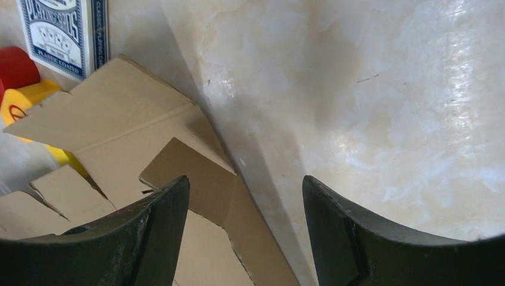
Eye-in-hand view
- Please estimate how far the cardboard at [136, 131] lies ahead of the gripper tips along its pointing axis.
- 3.0 in
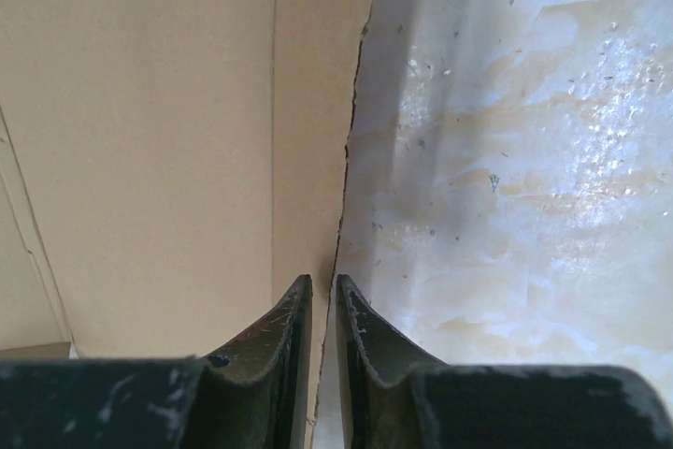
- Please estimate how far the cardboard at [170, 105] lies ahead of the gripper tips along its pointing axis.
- 3.0 in
